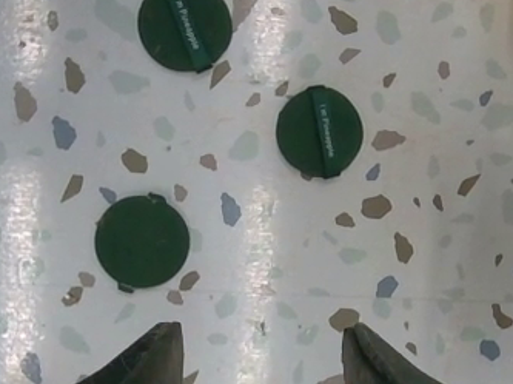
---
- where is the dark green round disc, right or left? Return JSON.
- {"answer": "left"}
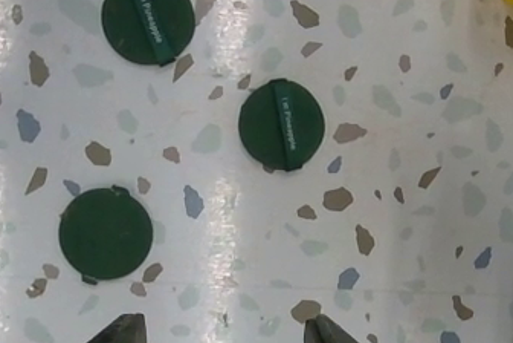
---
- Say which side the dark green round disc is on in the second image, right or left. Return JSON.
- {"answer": "left"}
